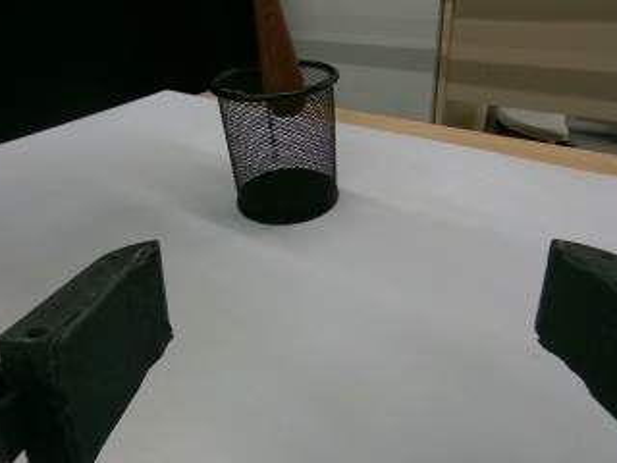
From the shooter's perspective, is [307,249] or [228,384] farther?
[307,249]

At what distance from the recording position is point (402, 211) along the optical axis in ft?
1.03

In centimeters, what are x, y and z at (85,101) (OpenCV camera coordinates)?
(-56.3, -33.0, 106.5)

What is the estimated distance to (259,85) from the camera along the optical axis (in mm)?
319

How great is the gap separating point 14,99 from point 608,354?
1.16 meters

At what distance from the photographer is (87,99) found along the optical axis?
1.07 metres

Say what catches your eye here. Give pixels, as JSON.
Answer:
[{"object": "mesh cup", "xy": [278, 139]}]

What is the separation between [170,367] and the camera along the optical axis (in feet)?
0.69

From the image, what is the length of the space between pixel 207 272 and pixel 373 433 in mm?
146

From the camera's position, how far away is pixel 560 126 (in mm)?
1718

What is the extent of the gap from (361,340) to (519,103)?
1.37 m

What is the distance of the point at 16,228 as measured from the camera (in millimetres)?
337

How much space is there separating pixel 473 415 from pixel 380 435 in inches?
1.60

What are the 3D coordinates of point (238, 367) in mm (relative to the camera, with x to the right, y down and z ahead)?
(-35, 67, 207)

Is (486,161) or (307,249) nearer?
(307,249)

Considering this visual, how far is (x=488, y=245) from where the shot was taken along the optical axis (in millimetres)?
272

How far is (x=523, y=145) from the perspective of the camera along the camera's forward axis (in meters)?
0.43

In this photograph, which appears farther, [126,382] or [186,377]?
[186,377]
